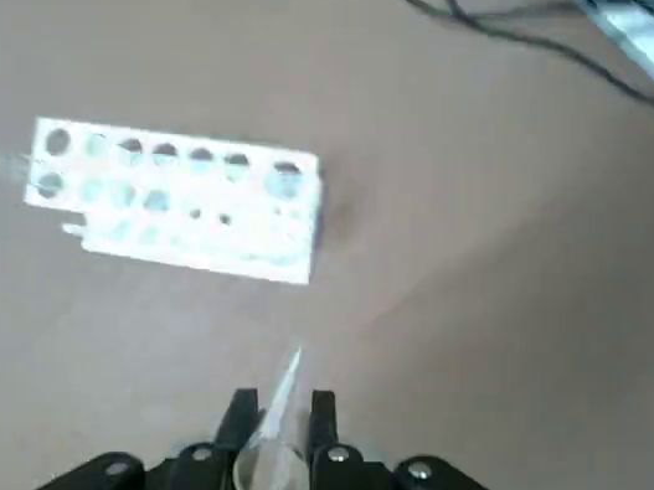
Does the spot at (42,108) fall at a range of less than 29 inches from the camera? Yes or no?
yes
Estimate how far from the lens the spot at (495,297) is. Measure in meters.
0.442 meters
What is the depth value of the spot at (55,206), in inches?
14.5 inches
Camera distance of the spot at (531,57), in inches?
17.9 inches
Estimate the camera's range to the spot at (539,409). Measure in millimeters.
434 millimeters
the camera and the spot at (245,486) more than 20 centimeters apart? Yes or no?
no
